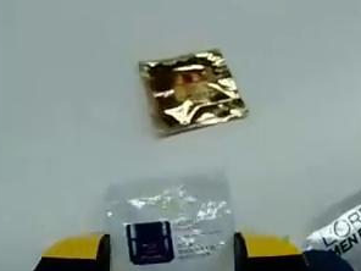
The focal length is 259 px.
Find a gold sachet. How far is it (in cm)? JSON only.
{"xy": [194, 91], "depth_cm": 17.5}
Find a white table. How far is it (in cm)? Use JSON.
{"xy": [52, 67], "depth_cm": 19.2}
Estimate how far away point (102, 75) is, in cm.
18.5
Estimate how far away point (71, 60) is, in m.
0.194
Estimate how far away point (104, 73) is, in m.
0.186
